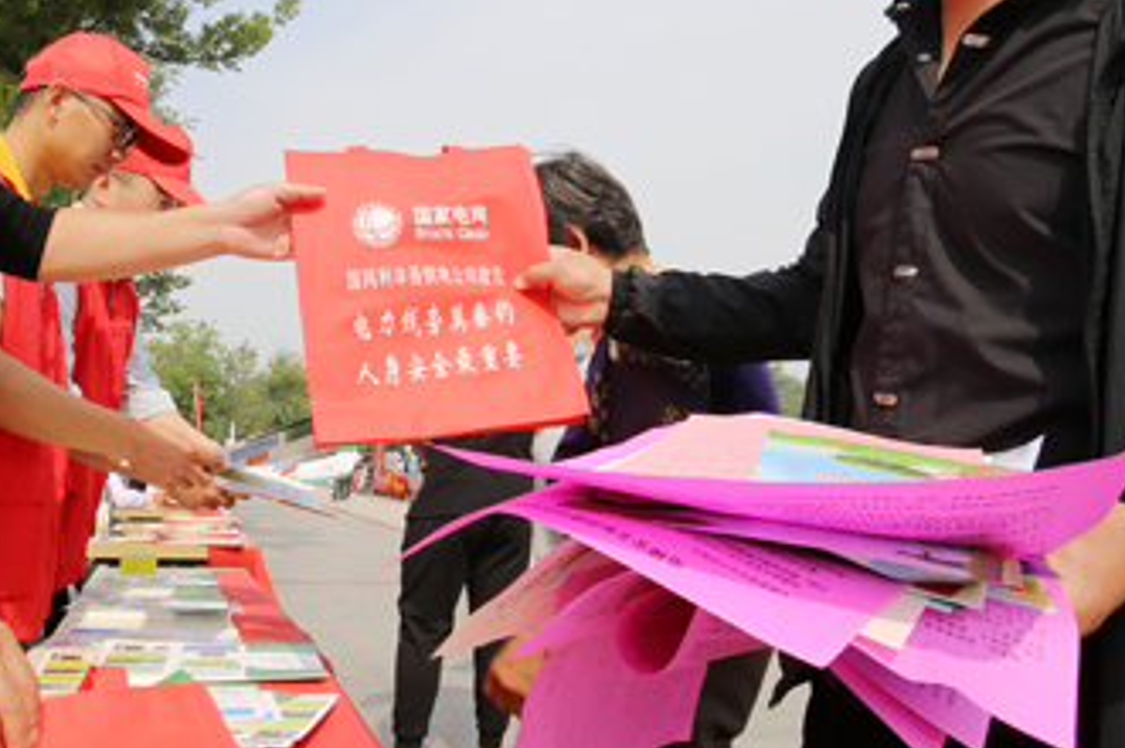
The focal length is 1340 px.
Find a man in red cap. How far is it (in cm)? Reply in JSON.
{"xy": [32, 348], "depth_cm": 195.7}
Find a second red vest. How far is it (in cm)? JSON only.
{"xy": [15, 460], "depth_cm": 179.7}
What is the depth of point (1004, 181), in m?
0.99
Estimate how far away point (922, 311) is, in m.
1.01
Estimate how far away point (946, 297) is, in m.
1.00
